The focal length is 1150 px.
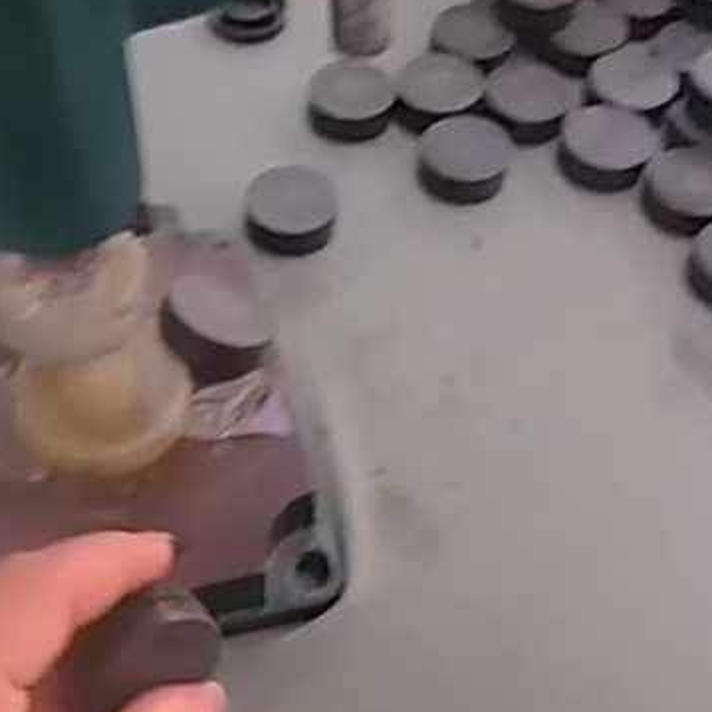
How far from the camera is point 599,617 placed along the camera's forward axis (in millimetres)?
337

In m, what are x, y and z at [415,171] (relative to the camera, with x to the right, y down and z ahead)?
(0.022, -0.068, 0.440)

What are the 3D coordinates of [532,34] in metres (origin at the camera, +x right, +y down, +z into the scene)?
(0.070, -0.128, 0.481)

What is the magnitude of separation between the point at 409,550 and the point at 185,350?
92 mm

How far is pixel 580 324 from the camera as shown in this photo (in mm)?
408

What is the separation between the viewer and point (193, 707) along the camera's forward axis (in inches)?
9.35

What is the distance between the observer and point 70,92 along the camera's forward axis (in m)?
0.227

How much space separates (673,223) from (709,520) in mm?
120

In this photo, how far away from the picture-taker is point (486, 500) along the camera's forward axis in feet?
1.190

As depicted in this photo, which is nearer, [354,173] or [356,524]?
[356,524]

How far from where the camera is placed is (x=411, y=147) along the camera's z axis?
0.444 m

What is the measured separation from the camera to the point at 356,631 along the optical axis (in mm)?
329

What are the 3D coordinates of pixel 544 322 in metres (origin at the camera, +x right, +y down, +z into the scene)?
(0.065, -0.011, 0.407)

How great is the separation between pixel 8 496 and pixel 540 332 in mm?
190

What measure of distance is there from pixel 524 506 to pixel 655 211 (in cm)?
13.6

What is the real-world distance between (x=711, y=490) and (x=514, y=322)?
0.086 metres

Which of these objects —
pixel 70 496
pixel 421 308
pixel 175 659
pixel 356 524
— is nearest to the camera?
pixel 175 659

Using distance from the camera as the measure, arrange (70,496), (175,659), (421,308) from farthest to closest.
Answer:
1. (421,308)
2. (70,496)
3. (175,659)

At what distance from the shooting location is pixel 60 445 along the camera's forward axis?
1.043ft

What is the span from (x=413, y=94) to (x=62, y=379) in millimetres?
198

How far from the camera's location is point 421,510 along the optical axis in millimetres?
358

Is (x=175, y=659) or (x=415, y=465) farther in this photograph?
(x=415, y=465)

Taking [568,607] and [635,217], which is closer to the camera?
[568,607]
